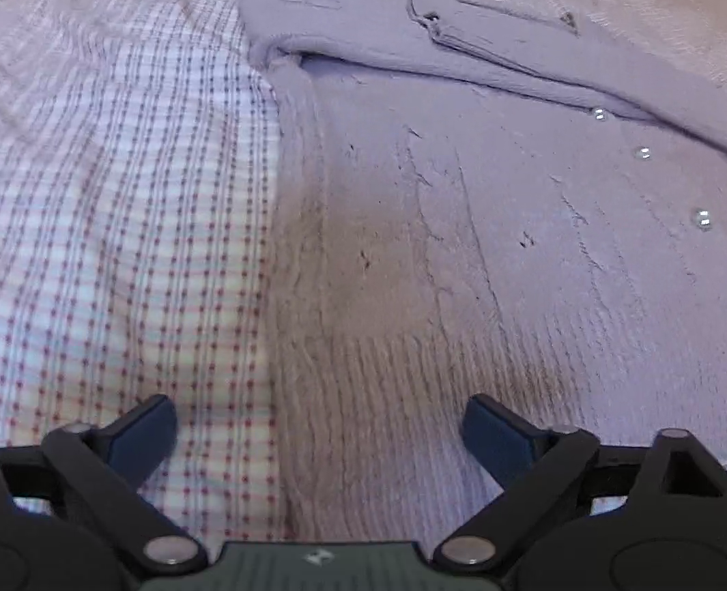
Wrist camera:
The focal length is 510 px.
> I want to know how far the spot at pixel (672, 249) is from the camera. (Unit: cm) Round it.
25 centimeters
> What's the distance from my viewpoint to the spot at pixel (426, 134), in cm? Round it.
26 centimeters
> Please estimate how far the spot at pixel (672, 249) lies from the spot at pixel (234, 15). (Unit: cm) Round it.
31 centimeters
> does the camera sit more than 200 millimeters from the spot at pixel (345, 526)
No
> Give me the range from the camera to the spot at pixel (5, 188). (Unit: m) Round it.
0.17 meters
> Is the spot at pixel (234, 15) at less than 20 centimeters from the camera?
No
